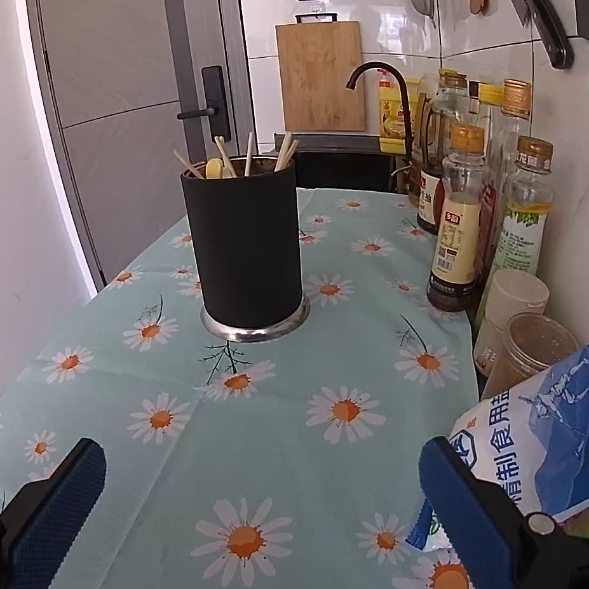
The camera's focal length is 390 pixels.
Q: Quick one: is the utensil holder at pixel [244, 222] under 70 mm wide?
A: No.
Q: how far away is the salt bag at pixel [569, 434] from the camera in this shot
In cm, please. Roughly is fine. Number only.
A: 15
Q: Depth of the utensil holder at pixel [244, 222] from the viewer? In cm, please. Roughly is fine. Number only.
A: 33
